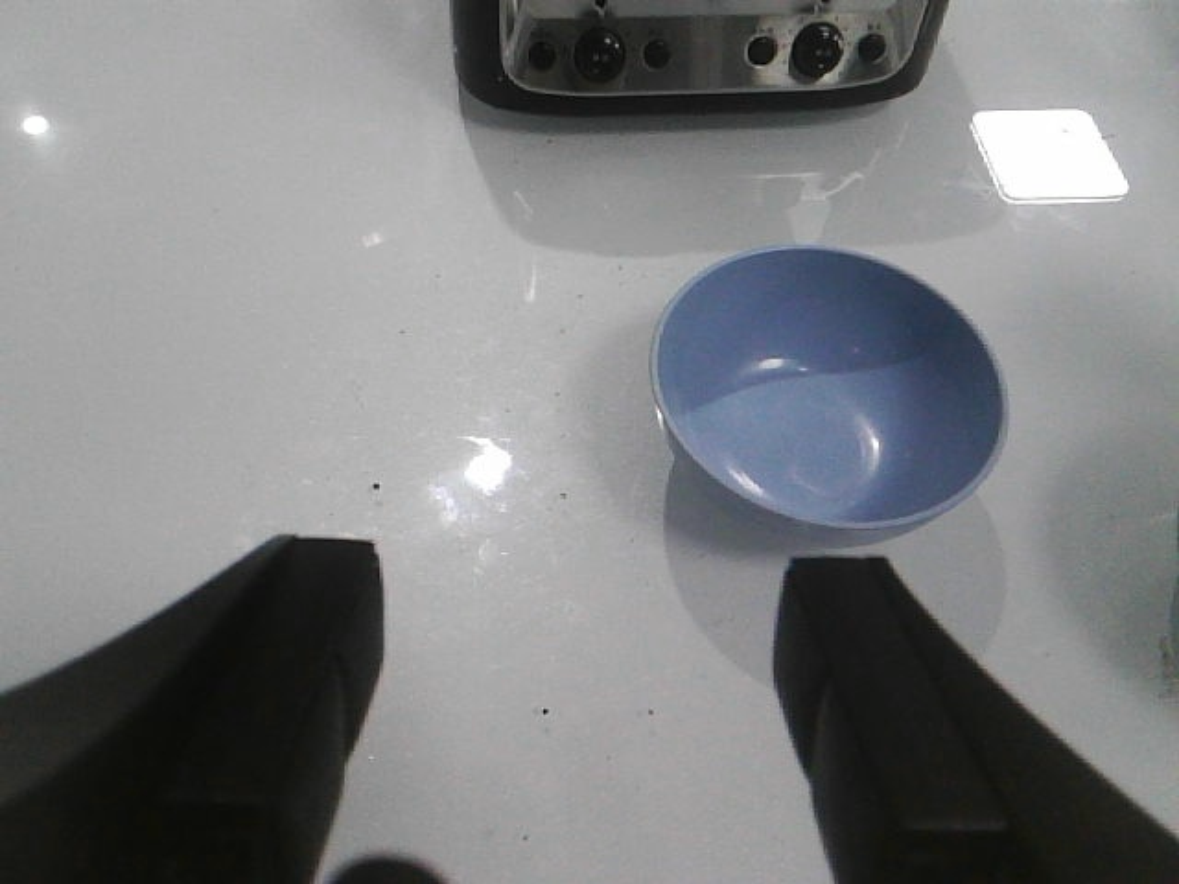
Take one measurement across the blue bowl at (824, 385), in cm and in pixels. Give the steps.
Actual size ≈ 13.2 cm
Edge pixels: (654, 388), (1003, 388)
Size in pixels = 1003 - 654 = 349 px
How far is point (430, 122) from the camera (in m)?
0.512
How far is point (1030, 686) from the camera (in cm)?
33.4
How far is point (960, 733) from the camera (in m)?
0.081
